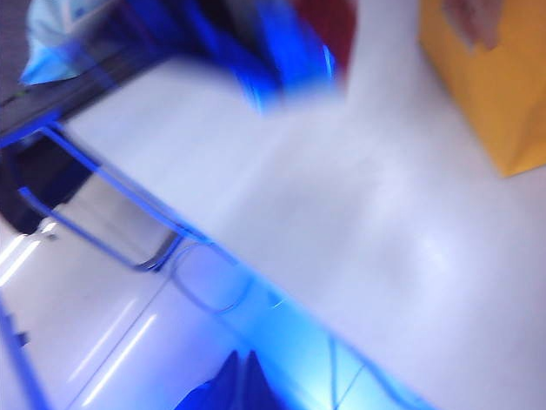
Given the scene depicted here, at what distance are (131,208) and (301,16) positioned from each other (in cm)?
146.9

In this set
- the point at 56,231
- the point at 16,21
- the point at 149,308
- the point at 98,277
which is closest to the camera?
the point at 16,21

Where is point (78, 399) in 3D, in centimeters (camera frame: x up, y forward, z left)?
(-60.8, 125.0, 60.6)

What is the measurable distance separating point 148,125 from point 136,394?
1.05 m

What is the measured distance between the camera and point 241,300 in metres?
1.21

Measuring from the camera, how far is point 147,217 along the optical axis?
1490mm

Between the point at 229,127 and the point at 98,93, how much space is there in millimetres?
181

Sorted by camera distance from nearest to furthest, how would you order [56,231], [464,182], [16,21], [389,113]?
[464,182]
[389,113]
[16,21]
[56,231]

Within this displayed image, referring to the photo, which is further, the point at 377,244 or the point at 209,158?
the point at 209,158

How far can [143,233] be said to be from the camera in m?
1.46

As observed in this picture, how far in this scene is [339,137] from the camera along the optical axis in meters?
0.32

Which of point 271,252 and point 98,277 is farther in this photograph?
point 98,277

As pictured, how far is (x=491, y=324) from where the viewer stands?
0.23 meters

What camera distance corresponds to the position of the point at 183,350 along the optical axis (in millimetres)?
1203

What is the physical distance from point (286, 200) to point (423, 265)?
0.11 metres

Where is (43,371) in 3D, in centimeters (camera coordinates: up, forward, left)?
(-55.5, 133.8, 76.5)

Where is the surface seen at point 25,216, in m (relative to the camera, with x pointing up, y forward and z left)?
(-0.028, 0.994, 0.612)

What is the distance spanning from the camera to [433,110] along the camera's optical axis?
0.991ft

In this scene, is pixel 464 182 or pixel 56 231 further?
pixel 56 231

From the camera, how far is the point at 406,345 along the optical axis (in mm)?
235

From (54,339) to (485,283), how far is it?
1501 millimetres

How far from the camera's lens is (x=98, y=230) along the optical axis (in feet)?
5.07

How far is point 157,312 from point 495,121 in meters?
1.23
